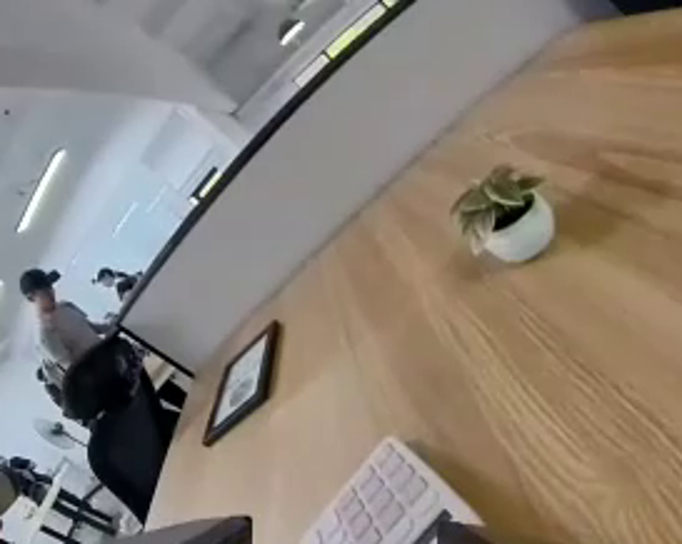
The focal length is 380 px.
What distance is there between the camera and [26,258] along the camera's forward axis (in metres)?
4.921

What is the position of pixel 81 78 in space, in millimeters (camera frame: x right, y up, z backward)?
(-1601, 1275, -2066)

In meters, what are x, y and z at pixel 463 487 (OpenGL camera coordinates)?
(0.077, -0.132, -0.202)

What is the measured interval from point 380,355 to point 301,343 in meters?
0.205

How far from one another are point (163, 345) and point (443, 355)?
0.825 metres

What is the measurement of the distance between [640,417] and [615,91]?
0.424 m

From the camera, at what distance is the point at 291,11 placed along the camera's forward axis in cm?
591.5

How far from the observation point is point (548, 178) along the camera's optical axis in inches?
14.80

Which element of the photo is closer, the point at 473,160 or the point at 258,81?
the point at 473,160

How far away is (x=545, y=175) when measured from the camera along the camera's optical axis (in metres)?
0.384

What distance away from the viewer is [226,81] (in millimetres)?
6229

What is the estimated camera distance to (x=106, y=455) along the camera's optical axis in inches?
27.32

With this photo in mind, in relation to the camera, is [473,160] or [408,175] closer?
[473,160]

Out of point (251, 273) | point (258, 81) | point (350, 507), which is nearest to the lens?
point (350, 507)

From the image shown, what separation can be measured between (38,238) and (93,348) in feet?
18.684

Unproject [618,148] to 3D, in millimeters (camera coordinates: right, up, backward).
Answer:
(266, 131, -322)

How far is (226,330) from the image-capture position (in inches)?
35.77

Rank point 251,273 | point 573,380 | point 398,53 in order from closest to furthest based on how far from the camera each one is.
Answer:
point 573,380 < point 398,53 < point 251,273

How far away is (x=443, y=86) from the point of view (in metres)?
0.753

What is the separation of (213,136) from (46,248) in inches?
120.11

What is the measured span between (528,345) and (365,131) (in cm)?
63.4

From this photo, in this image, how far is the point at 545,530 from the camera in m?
0.148

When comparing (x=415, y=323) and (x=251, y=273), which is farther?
(x=251, y=273)
